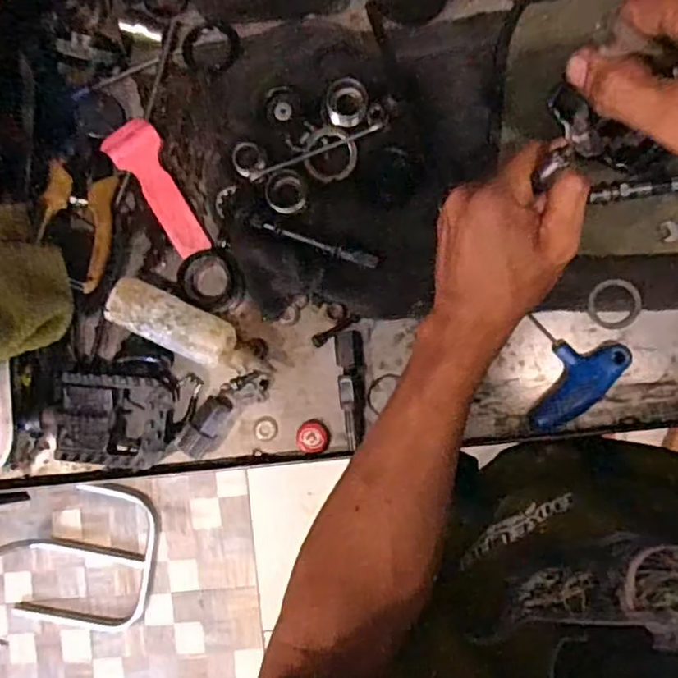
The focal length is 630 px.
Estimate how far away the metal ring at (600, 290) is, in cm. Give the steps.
Edges: (586, 304), (642, 304)
True size ≈ 4.3 cm
Size in pixels = 642 − 586 = 56 px
Distance from the camera = focal length × true size / size in pixels = 630 × 4.3 / 56 = 48.4 cm
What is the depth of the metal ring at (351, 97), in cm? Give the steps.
Edges: (346, 76), (346, 128)
True size ≈ 4.3 cm
Size in pixels = 128 − 76 = 52 px
Distance from the camera = focal length × true size / size in pixels = 630 × 4.3 / 52 = 52.1 cm
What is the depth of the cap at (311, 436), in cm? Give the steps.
Edges: (313, 419), (313, 454)
True size ≈ 2.9 cm
Size in pixels = 454 − 419 = 35 px
Distance from the camera = focal length × true size / size in pixels = 630 × 2.9 / 35 = 52.2 cm
